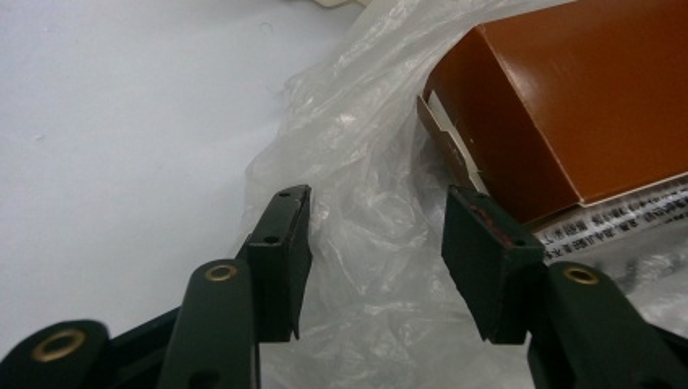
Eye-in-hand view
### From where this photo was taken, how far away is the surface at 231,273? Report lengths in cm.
It's about 6.8 cm away.

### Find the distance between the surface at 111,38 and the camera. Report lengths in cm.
15.9 cm, roughly.

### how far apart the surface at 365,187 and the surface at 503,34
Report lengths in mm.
I'd say 63 mm.

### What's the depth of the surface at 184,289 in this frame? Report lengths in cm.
The depth is 12.1 cm.

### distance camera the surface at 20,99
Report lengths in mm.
147 mm.

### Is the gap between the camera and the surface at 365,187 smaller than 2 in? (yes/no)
No

